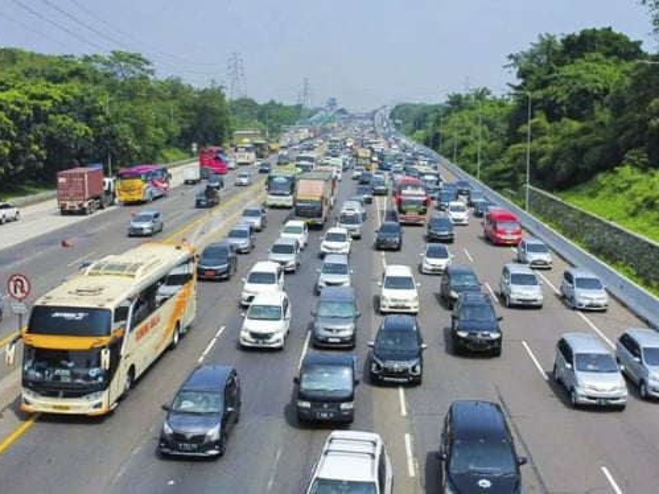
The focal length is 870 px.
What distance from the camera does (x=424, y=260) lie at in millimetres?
42648

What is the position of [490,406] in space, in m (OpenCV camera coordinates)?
(3.48, 3.44, 18.64)

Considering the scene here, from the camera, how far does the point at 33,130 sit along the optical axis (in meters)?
79.6

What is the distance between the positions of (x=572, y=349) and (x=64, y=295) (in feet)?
45.4

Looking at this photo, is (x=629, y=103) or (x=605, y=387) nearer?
(x=605, y=387)

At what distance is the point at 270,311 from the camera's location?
29036 mm

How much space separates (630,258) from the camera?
4354 cm

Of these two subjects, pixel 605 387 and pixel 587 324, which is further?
pixel 587 324

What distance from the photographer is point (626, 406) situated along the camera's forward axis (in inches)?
933

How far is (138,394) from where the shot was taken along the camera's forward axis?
79.1ft

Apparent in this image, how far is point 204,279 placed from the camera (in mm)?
40185

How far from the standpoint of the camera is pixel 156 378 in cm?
2564

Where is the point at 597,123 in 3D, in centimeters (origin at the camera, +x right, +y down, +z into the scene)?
(2317, -1067, 7426)

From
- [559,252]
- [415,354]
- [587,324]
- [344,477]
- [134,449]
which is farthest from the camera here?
[559,252]

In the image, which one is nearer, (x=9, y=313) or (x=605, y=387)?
(x=605, y=387)

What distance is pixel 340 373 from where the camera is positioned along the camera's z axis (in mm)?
21722

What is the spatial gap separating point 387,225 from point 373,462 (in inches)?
1370

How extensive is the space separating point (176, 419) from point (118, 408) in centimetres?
421

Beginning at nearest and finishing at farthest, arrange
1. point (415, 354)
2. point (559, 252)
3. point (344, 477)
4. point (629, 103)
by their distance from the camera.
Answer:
1. point (344, 477)
2. point (415, 354)
3. point (559, 252)
4. point (629, 103)

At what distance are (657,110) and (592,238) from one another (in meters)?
15.0

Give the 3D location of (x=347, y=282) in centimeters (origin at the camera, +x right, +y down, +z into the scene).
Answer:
(79, 148, 3671)

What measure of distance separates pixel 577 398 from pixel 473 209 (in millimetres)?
46499

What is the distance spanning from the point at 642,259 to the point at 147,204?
1719 inches
